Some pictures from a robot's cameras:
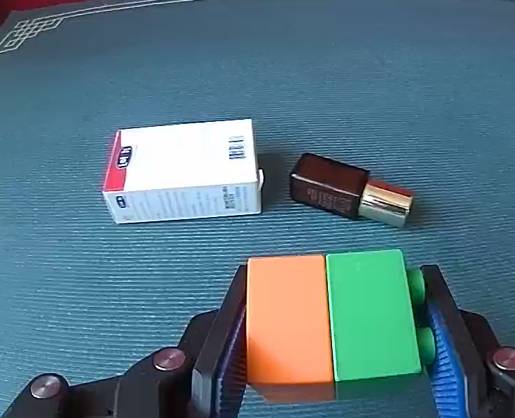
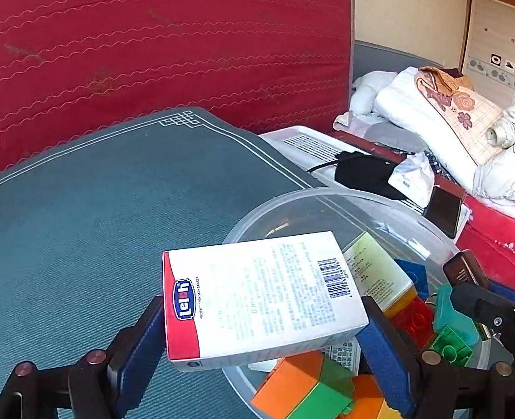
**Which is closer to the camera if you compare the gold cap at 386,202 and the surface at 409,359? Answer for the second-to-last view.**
surface at 409,359

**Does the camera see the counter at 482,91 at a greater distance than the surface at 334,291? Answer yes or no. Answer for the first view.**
yes

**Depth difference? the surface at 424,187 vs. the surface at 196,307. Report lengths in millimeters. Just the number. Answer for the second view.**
381

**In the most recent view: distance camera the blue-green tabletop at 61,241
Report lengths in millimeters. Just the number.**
237

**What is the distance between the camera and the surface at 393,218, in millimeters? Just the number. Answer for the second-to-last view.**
190

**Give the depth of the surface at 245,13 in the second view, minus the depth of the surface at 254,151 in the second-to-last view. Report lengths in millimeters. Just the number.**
403

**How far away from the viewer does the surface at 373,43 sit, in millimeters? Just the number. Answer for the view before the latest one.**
331

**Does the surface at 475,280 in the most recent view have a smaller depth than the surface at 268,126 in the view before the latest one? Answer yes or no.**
yes

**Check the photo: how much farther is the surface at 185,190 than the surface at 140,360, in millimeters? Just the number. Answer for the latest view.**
239

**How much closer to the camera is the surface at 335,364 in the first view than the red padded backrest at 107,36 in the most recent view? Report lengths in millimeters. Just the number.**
343

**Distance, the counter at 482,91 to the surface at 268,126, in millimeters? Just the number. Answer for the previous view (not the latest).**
162

